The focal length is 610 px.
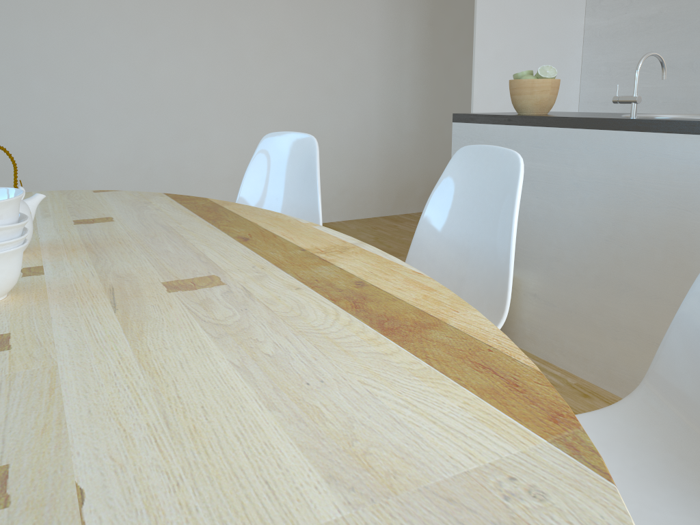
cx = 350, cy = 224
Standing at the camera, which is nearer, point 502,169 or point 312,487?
point 312,487

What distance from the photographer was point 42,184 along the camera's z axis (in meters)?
4.01

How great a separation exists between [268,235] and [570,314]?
4.60 ft

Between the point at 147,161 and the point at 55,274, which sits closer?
the point at 55,274

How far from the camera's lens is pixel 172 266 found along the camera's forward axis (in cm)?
108

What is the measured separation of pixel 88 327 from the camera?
2.60 ft

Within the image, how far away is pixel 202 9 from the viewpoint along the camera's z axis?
169 inches

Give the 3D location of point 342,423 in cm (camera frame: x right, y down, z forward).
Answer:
(-1, 18, 56)

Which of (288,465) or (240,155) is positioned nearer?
(288,465)

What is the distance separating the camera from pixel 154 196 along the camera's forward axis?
186 centimetres

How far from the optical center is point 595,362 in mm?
2173

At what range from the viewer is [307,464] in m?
0.49

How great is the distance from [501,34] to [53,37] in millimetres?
2880

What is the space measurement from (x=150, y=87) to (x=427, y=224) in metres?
3.15

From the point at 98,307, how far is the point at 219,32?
3863 millimetres

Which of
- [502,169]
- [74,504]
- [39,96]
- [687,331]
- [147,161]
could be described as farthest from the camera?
[147,161]

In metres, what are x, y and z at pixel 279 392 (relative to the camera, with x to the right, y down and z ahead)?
(-0.07, 0.17, 0.62)

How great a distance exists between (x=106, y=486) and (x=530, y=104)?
90.6 inches

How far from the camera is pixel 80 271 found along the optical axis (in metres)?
1.05

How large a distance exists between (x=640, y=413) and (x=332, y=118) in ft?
13.5

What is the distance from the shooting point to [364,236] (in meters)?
4.54

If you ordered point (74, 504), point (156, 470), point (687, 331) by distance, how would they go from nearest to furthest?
point (74, 504), point (156, 470), point (687, 331)

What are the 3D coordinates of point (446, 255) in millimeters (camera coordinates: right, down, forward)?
(259, 84, 1630)
